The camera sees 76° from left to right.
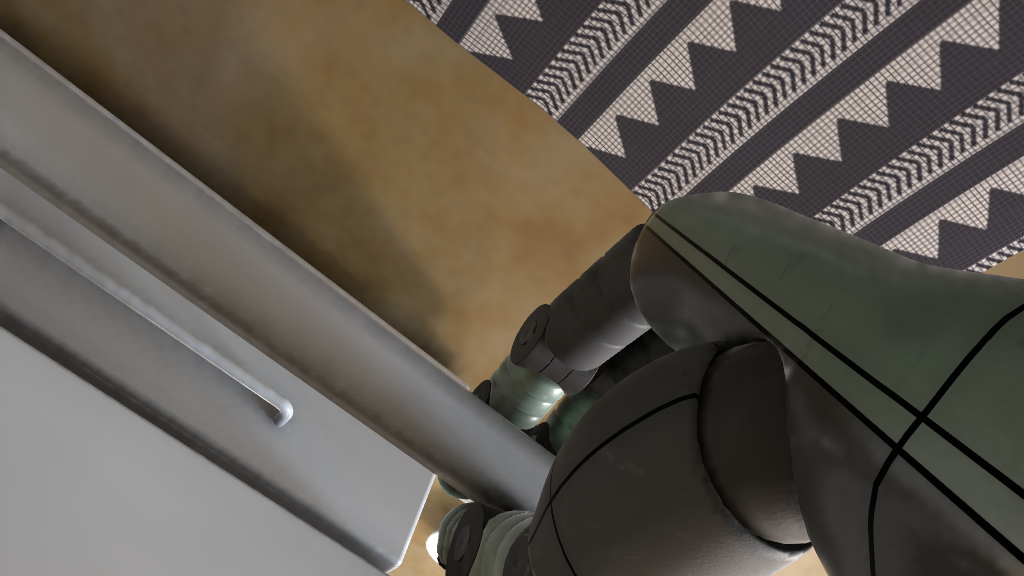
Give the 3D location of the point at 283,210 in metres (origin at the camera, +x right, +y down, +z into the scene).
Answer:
(-0.282, -0.096, 0.806)

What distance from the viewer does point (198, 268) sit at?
0.483ft

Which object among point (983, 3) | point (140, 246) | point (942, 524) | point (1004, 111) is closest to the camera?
point (942, 524)

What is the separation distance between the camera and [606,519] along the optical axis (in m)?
0.098

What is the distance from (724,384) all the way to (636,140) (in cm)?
58.5

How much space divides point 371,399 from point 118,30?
2.438 ft

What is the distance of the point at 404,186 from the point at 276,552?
0.641m

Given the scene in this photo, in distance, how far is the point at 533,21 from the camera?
59.9cm

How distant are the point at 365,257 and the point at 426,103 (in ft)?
0.755

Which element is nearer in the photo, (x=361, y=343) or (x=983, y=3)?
(x=361, y=343)

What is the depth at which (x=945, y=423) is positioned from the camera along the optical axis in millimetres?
65

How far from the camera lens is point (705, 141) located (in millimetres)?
630

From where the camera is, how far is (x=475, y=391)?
0.207m

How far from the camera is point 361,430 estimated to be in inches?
26.92

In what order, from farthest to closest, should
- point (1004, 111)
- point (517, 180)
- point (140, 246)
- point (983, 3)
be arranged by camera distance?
point (517, 180) → point (1004, 111) → point (983, 3) → point (140, 246)

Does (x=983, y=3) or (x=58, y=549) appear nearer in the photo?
(x=58, y=549)

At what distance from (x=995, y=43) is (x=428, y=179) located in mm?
532

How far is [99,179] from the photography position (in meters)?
0.141

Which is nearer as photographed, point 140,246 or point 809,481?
point 809,481

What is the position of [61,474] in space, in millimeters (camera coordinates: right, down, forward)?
(-81, 34, 118)

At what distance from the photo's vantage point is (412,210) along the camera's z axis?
76.2 centimetres

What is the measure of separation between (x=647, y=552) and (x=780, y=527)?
0.019 meters

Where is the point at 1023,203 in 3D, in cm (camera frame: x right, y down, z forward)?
(46.7, -7.7, 59.6)
